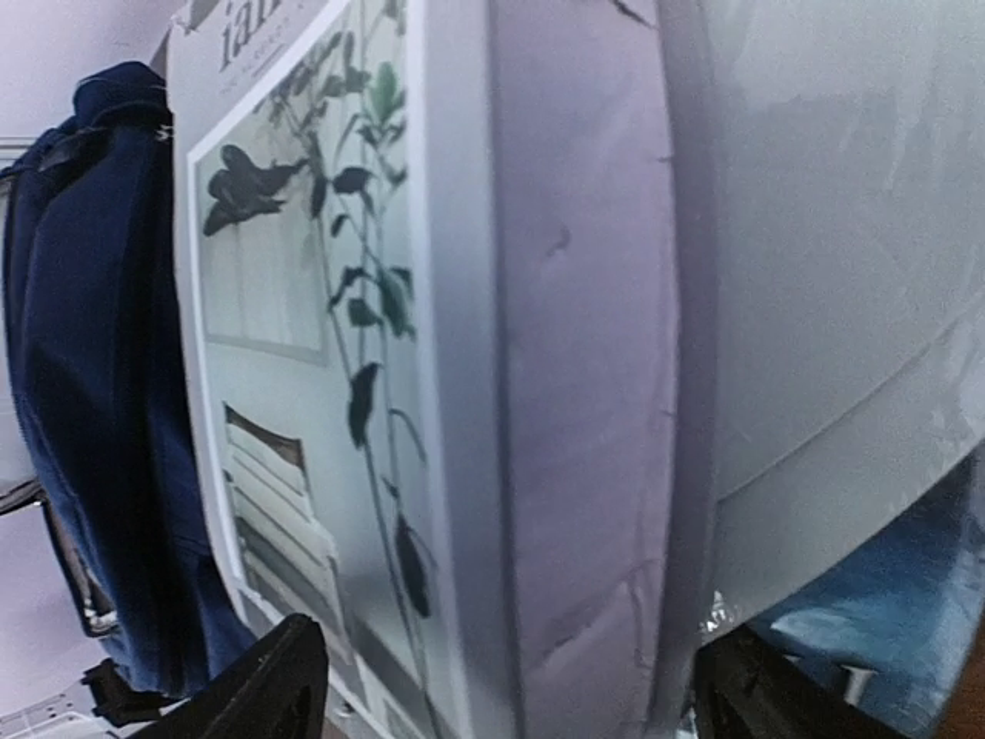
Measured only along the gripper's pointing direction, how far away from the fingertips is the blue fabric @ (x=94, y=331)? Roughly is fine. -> 3 in or so.
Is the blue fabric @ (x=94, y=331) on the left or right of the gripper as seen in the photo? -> I'd say left.
